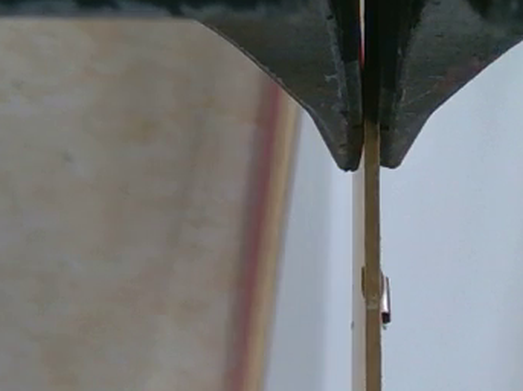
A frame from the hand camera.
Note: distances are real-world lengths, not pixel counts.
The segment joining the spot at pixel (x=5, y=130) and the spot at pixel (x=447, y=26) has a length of 43.7cm.
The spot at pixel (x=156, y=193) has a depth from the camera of 50.2cm.
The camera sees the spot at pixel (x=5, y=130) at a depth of 46.6cm.
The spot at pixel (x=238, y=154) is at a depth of 52.1cm.
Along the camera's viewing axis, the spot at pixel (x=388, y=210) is 56.8cm out.
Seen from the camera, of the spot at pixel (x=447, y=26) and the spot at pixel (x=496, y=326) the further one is the spot at pixel (x=496, y=326).
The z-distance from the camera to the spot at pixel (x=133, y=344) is 50.4cm.
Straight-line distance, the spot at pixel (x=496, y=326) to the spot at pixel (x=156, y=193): 35.4cm.
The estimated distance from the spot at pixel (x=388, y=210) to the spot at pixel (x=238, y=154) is 14.3cm.
